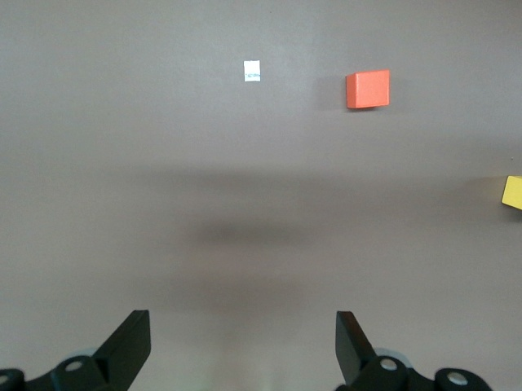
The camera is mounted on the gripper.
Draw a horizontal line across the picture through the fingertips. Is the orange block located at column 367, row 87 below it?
no
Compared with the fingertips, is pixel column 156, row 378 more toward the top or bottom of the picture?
bottom
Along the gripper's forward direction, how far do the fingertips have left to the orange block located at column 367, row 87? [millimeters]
305
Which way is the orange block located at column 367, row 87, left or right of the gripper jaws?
right
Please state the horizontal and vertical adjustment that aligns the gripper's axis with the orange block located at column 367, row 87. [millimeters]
158 to the right, 196 up
